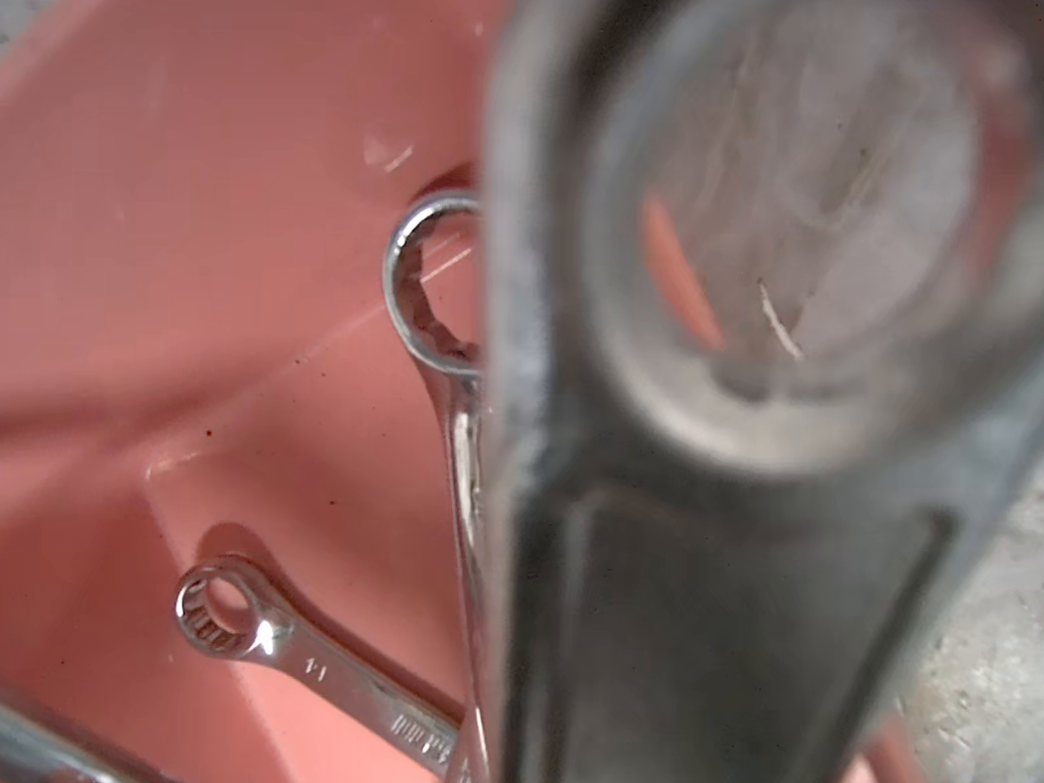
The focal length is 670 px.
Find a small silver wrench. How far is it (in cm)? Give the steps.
Position in the image: (285, 640)
Endpoints: (181, 582), (454, 726)
Apparent span = sqrt((454 - 181)^2 + (726 - 582)^2) = 309 px
Actual span ≈ 7.2 cm
Distance = focal length * actual span / apparent span = 670 * 7.2 / 309 = 15.6 cm
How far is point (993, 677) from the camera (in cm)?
13.0
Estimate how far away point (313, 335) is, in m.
0.144
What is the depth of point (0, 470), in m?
0.127
